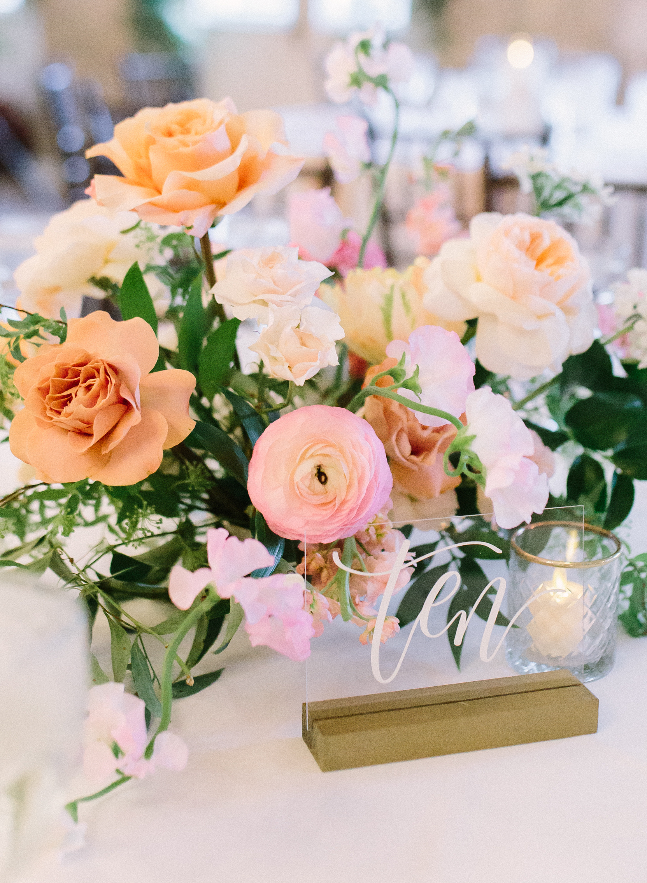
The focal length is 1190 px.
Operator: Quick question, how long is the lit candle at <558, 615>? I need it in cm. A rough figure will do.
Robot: About 4 cm.
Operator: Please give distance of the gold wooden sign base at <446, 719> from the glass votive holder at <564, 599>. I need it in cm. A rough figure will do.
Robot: ~8 cm
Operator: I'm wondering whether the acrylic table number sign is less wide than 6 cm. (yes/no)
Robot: No.
